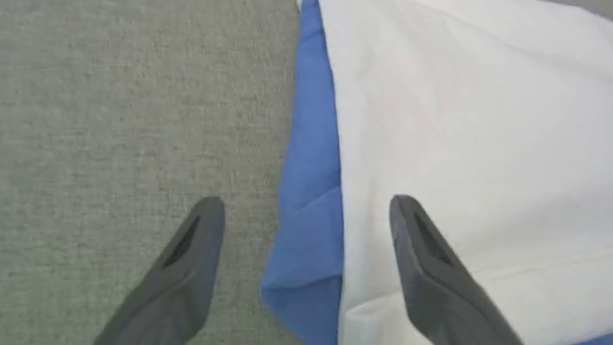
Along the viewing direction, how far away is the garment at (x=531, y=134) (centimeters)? 18.1 cm
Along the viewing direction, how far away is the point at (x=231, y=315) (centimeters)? 13.0 cm
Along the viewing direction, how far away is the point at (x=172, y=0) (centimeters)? 18.2 cm
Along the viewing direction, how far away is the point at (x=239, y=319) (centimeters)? 13.0 cm
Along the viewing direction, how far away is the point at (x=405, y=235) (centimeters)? 8.7 cm
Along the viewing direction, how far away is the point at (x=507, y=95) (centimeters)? 18.8 cm
